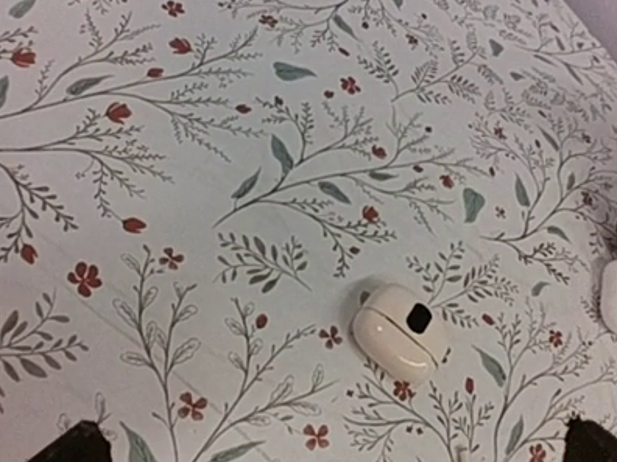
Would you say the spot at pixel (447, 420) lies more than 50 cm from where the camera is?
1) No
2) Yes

1

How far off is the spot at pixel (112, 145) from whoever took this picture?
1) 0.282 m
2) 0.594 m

1

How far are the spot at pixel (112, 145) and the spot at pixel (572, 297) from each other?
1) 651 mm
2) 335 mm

2

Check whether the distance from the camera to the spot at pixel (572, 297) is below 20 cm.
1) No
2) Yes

1

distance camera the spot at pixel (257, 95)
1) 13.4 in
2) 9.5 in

1

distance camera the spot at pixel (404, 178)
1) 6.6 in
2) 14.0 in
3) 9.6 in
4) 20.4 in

2

